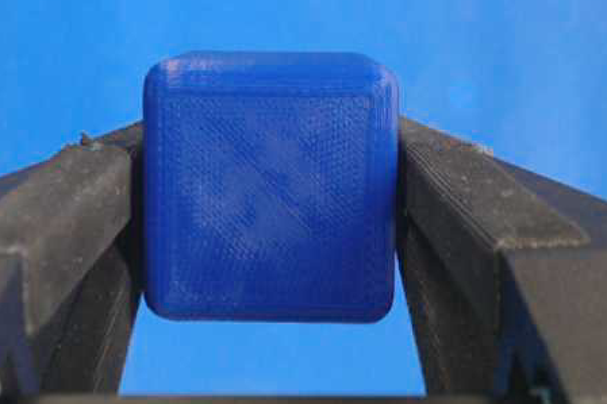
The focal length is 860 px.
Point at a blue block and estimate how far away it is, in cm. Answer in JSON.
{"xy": [271, 185], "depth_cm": 13.0}
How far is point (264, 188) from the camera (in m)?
0.130
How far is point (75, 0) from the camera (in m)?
0.359
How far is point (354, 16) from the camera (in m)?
0.360
